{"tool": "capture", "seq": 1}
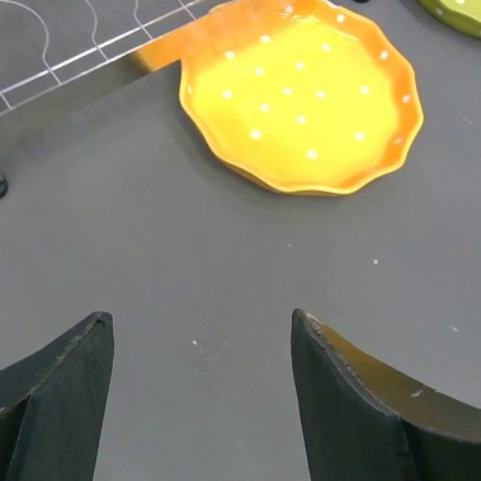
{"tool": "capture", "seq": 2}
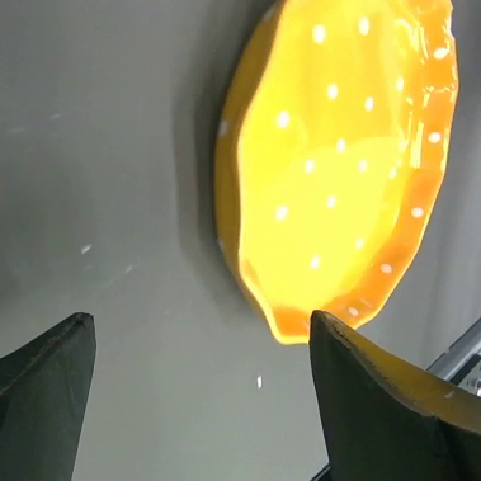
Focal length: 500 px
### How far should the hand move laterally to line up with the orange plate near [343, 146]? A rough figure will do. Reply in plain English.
The side offset from the fingertips to the orange plate near [343, 146] works out to 71 mm right.

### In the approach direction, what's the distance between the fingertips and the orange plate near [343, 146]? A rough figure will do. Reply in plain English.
Only counting the approach direction, the orange plate near [343, 146] is forward of the fingertip plane by 121 mm.

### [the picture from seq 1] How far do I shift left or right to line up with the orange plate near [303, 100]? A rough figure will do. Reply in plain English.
The left-right offset of the orange plate near [303, 100] with respect to the end effector is 83 mm right.

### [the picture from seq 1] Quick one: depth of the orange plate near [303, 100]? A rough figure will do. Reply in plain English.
The camera is separated from the orange plate near [303, 100] by 401 mm.

